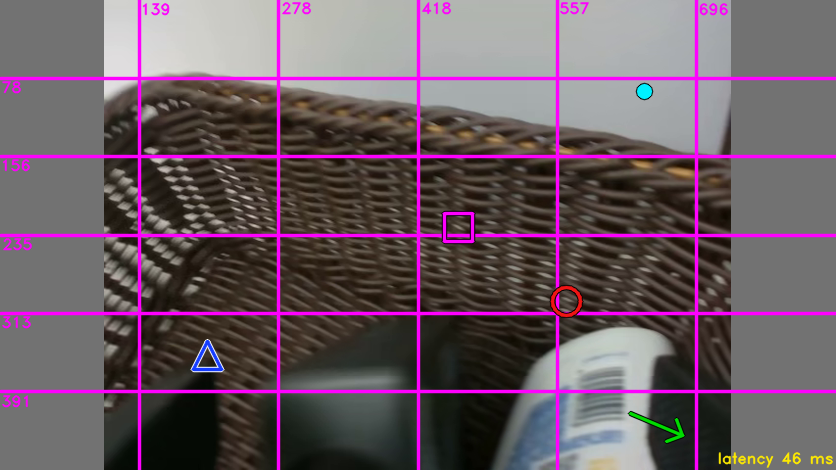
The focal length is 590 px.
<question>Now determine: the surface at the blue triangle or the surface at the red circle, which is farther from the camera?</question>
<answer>the surface at the blue triangle</answer>
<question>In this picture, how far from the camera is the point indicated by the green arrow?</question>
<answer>10.5 cm</answer>
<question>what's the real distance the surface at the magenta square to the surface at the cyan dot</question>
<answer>8.2 cm</answer>
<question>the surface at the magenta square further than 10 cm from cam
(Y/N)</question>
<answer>Y</answer>
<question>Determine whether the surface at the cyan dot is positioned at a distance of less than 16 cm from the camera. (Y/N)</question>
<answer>N</answer>
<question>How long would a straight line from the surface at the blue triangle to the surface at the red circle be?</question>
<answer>16.7 cm</answer>
